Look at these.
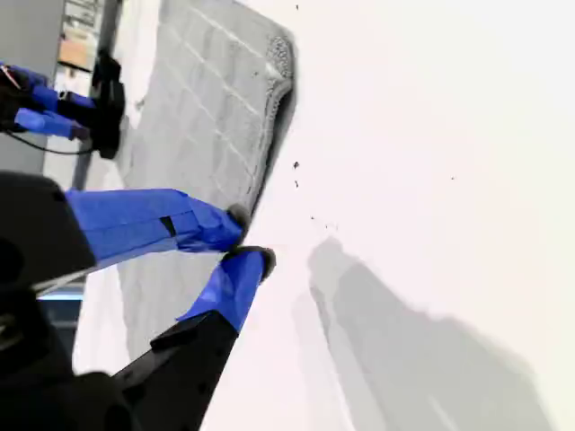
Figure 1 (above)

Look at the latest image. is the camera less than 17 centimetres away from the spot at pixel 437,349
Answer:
Yes.
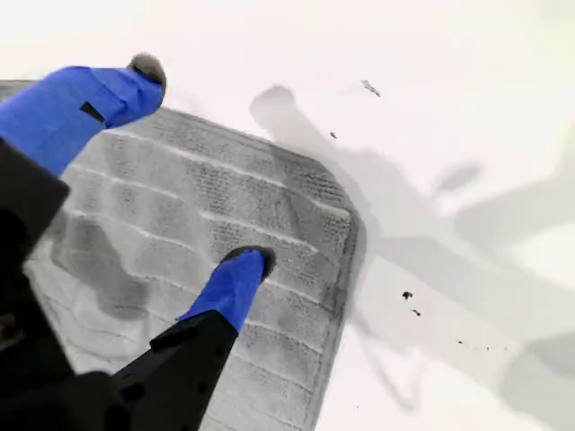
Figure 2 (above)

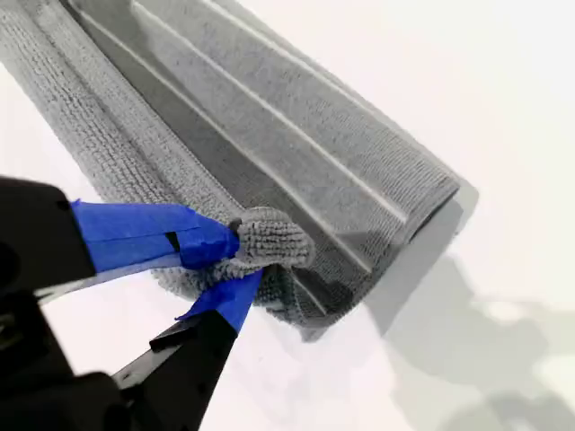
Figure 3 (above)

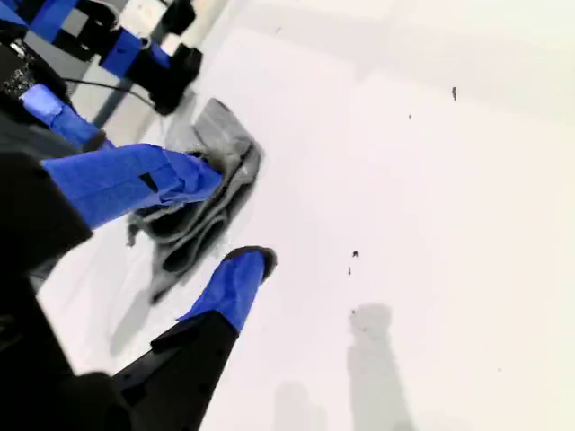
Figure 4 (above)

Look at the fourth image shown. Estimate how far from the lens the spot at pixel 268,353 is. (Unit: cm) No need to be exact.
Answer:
21 centimetres.
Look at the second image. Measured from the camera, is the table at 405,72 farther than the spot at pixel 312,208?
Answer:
No.
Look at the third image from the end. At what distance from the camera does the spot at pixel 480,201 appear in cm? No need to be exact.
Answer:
16 centimetres.
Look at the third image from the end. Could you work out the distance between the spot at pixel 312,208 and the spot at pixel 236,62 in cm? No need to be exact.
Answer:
7 centimetres.
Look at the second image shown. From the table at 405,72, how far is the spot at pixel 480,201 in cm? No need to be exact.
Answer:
6 centimetres.
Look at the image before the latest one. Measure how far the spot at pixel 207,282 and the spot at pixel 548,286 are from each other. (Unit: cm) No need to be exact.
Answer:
12 centimetres.
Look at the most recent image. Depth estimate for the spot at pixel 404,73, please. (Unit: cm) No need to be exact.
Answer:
21 centimetres.
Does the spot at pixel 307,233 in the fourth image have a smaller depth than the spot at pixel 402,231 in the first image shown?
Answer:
No.
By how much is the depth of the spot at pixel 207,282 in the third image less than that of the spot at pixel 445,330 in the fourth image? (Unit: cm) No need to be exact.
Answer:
3 centimetres.
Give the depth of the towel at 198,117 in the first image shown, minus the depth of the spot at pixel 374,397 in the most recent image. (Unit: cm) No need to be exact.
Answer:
13 centimetres.
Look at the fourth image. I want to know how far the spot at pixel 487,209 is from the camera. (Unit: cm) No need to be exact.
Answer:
15 centimetres.
